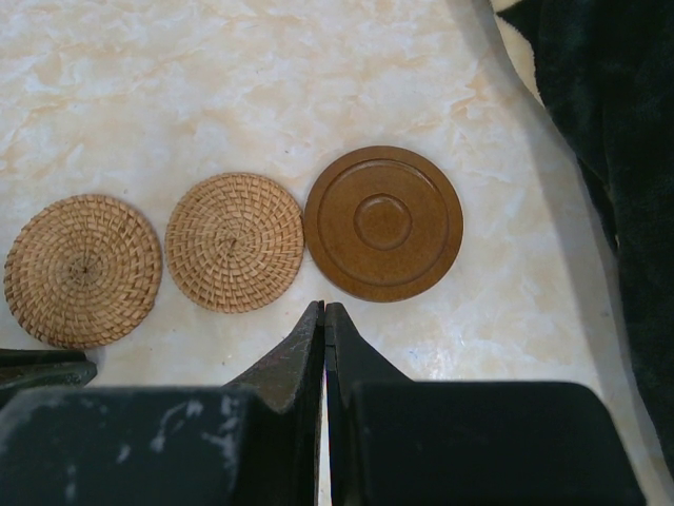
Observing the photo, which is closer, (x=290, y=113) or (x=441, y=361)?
(x=441, y=361)

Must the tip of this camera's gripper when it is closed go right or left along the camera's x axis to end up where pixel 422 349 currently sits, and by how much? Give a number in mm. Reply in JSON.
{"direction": "right", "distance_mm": 62}

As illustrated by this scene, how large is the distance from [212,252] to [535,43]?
254 mm

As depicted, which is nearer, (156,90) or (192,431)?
(192,431)

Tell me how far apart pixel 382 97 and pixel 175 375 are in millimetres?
248

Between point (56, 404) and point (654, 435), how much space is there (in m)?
0.36

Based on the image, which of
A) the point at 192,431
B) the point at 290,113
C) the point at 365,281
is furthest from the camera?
the point at 290,113

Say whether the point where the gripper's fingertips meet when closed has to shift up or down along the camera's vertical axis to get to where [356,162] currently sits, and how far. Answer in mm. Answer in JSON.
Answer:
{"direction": "up", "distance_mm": 86}

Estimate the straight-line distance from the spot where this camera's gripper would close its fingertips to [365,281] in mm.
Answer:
131

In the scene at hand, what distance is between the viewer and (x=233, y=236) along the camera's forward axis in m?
0.29

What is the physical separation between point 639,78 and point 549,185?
0.10 metres

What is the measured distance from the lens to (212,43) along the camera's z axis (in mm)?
313

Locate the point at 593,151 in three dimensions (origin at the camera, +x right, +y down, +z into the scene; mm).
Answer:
(171, -70, 273)

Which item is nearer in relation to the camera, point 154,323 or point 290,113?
point 154,323

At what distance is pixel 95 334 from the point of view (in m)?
0.28

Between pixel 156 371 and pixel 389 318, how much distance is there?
0.16 meters

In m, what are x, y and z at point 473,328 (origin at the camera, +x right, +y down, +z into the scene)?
(0.094, 0.050, 0.285)

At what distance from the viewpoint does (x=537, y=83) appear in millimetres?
272

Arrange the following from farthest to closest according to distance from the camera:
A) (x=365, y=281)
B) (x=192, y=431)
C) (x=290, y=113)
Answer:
(x=290, y=113) > (x=365, y=281) > (x=192, y=431)

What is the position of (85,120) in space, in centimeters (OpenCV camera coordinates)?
(-18.6, -10.1, 30.3)

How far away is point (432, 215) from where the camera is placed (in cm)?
28.6

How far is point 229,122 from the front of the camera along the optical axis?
0.997ft

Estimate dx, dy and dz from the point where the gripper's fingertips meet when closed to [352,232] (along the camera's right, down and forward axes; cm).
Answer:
(1.4, -3.7, 13.6)

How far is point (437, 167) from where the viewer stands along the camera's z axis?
301 millimetres

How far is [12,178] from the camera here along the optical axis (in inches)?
11.63

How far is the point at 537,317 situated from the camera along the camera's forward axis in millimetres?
286

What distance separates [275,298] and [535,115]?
9.27 inches
